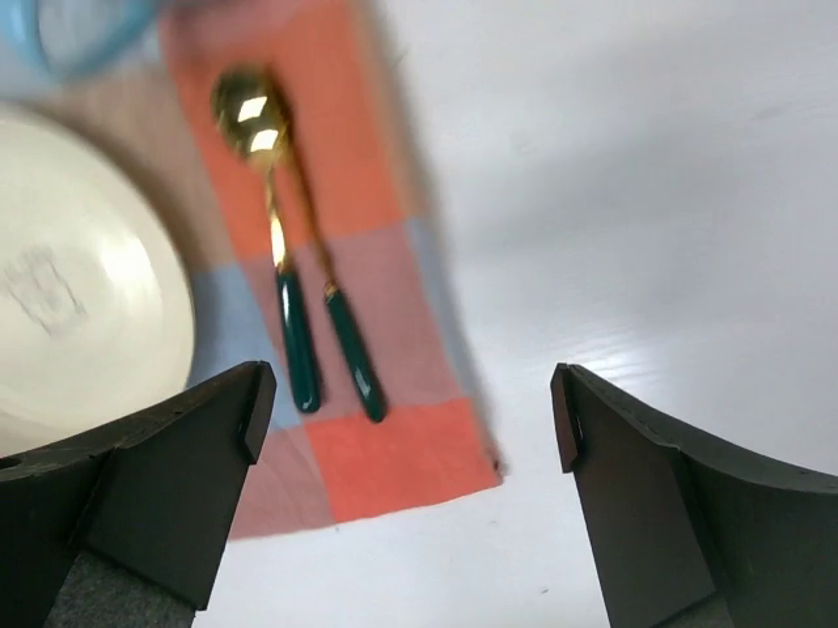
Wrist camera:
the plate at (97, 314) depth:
0.297 m
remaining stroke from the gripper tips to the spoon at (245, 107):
0.160 m
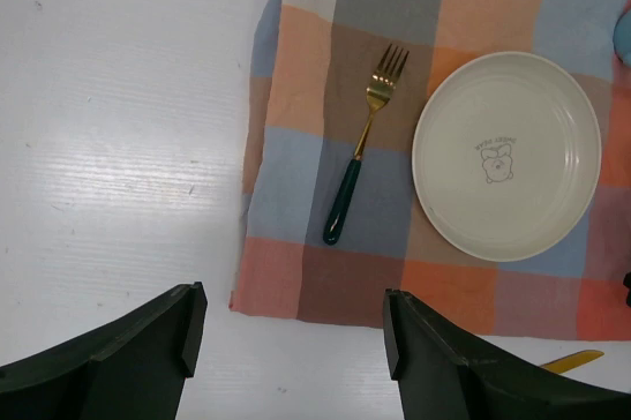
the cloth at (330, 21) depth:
0.401 m
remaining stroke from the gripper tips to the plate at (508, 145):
0.286 m
